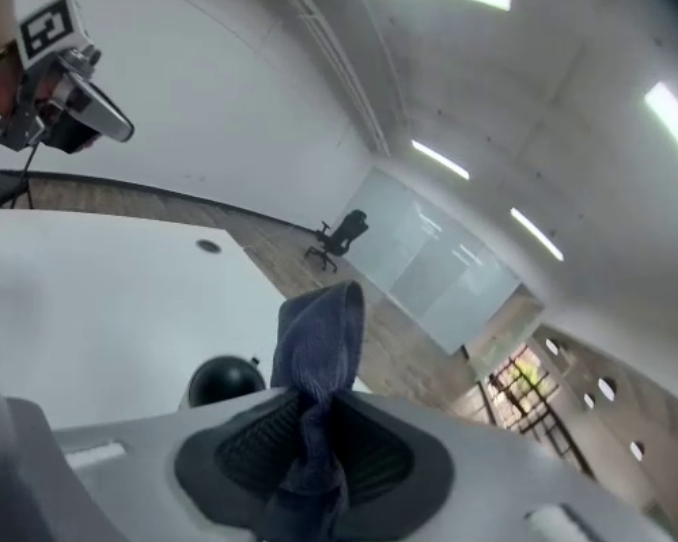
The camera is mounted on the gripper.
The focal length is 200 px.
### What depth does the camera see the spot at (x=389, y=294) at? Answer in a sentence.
The distance from the camera to the spot at (x=389, y=294) is 443.3 cm.

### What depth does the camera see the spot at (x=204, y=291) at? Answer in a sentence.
The distance from the camera to the spot at (x=204, y=291) is 32.9 cm.

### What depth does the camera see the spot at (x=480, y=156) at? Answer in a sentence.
The distance from the camera to the spot at (x=480, y=156) is 319.1 cm.

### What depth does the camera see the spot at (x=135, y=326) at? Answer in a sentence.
The distance from the camera to the spot at (x=135, y=326) is 18.6 cm.

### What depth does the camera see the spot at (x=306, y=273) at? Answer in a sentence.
The distance from the camera to the spot at (x=306, y=273) is 268.8 cm.

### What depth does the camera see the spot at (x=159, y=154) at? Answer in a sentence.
The distance from the camera to the spot at (x=159, y=154) is 160.6 cm.

